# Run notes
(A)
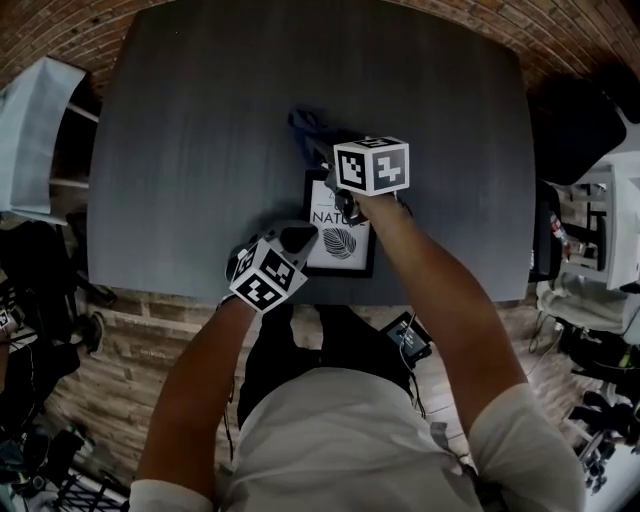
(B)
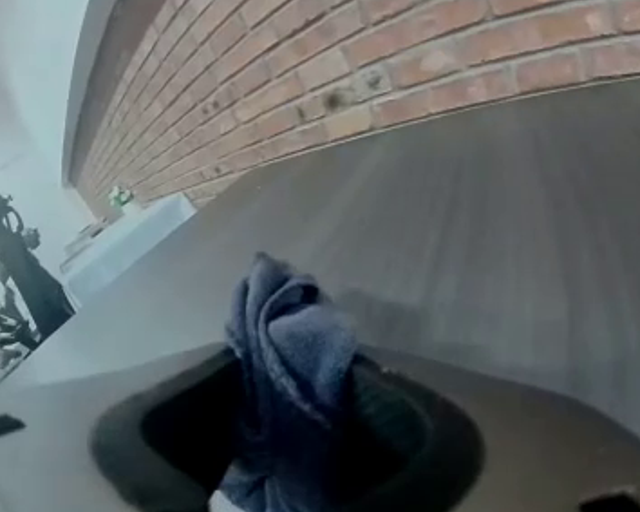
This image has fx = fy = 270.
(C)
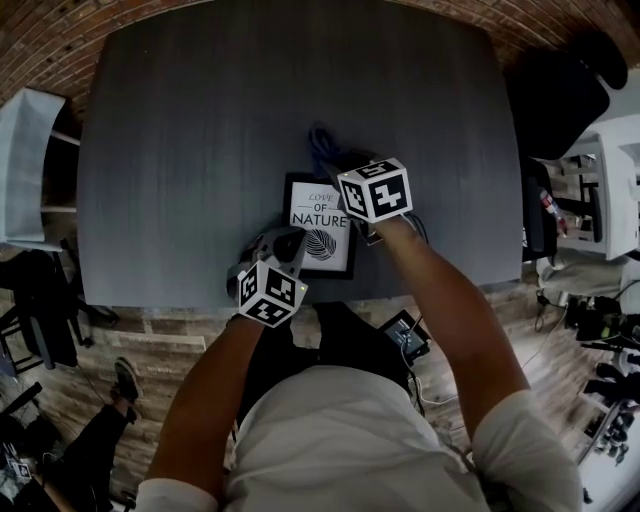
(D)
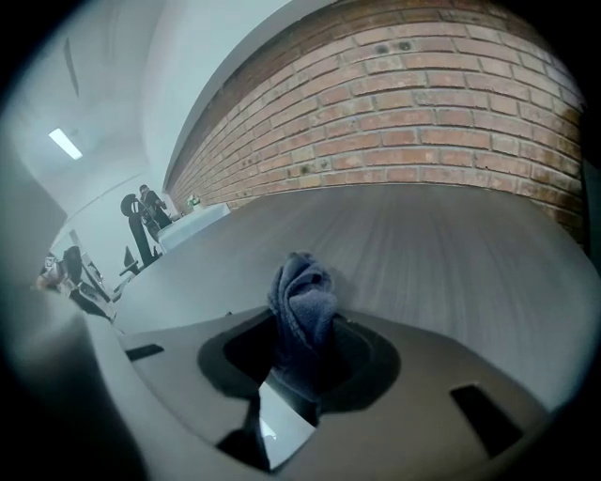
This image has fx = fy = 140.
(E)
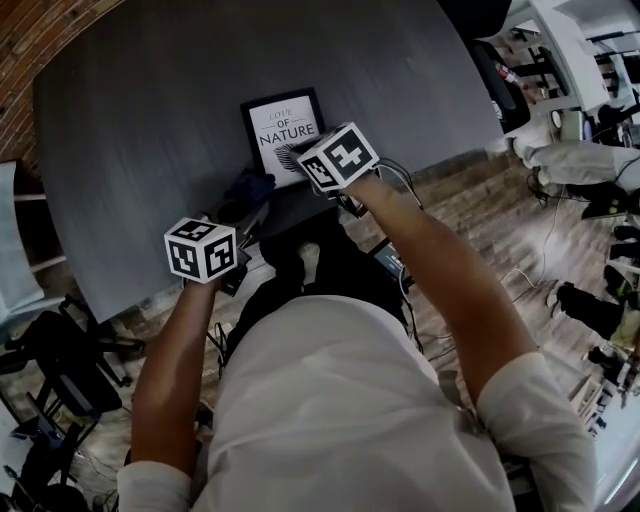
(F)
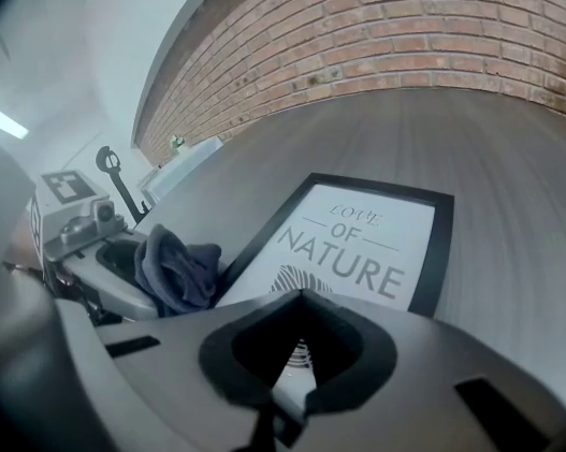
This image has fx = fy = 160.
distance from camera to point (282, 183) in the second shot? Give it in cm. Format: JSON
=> {"estimate_cm": 50.0}
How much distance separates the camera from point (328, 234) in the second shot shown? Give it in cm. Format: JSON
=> {"estimate_cm": 28.7}
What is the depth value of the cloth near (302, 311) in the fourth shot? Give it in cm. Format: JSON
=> {"estimate_cm": 8.8}
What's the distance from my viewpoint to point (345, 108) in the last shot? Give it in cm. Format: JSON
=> {"estimate_cm": 36.5}
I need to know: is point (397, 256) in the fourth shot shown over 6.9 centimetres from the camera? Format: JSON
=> {"estimate": true}
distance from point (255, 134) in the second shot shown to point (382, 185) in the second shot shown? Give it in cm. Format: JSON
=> {"estimate_cm": 47.7}
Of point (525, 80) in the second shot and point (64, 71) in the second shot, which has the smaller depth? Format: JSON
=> {"estimate": "point (525, 80) in the second shot"}
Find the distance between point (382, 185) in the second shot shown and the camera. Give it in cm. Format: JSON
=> {"estimate_cm": 31.9}
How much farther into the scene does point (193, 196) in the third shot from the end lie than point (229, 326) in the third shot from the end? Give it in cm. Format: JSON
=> {"estimate_cm": 111.0}
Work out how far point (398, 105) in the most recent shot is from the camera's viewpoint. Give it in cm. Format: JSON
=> {"estimate_cm": 26.5}
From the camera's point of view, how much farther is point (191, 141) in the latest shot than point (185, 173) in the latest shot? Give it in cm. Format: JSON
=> {"estimate_cm": 37.9}
